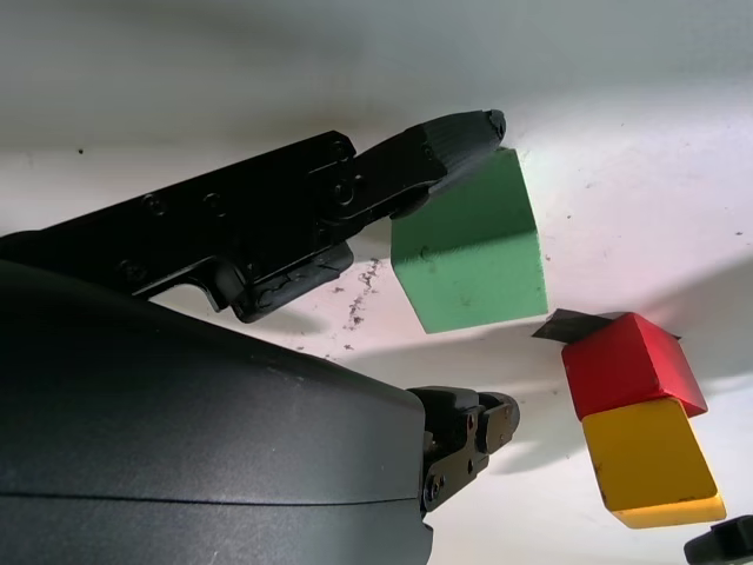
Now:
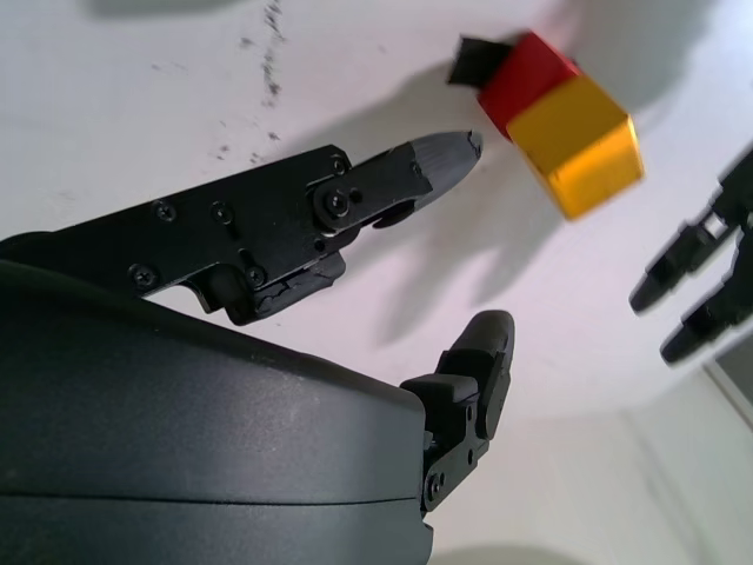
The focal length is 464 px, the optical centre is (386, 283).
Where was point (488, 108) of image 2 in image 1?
[569, 375]
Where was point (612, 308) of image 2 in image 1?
hidden
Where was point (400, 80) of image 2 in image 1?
[484, 328]
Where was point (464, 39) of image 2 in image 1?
[559, 310]
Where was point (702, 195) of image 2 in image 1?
out of view
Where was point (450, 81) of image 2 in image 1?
[534, 335]
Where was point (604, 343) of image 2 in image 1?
hidden
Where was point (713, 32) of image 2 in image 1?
out of view
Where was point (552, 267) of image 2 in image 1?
hidden
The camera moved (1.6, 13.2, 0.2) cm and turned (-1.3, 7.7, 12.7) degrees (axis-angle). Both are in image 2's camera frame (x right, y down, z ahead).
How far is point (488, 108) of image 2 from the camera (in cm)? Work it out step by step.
Same point in image 1: (569, 375)
Lens distortion: small
With the camera's turn undone = (569, 375) rotated by (1.3, -7.7, -12.7) degrees = (514, 327)
Shift in y = 327 - 108 = 219 px
Pixels from centre = 327 - 283 = 44 px
Depth = (focal length * move down - pixels from centre * move ahead) / shift = (464 * 13.2 - 44 * 0.2) / 219 = (6124.8 - 8.8) / 219 = 6116 / 219 = 27.9 cm
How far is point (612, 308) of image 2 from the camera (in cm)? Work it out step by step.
Same point in image 1: hidden, so can't triangulate
Depth: about 55.2 cm
